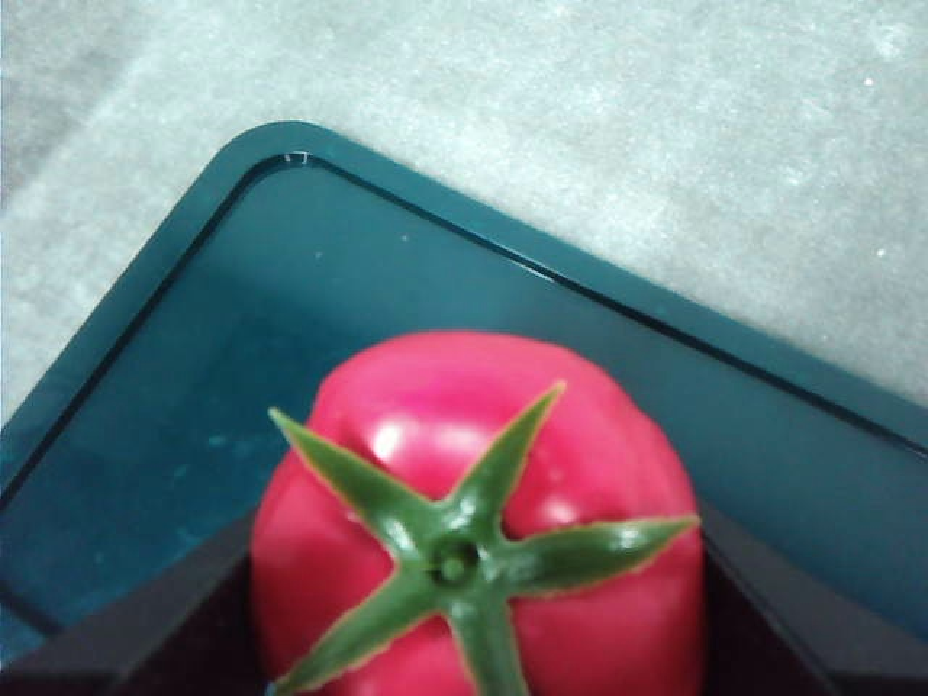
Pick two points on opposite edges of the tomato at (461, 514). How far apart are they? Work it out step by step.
Real size ≈ 5.2 cm
Edge pixels: (258, 514), (692, 514)
Size in the image = 692 − 258 = 434 px
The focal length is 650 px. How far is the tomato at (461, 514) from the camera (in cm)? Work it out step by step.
Distance = focal length × real size ÷ size in the image = 650 × 5.2 ÷ 434 = 7.8 cm
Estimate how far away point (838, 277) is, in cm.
18.6
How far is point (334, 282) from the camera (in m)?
0.189
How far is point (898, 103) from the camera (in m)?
0.205
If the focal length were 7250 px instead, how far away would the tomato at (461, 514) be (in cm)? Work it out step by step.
Distance = focal length × real size ÷ size in the image = 7250 × 5.2 ÷ 434 = 86.9 cm
